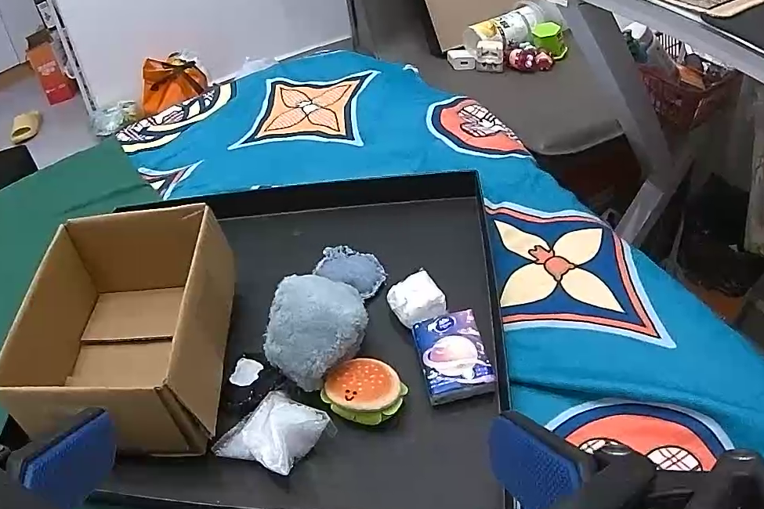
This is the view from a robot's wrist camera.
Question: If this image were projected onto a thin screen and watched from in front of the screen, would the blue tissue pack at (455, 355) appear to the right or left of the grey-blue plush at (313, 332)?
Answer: right

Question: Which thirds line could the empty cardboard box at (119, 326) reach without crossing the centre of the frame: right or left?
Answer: left

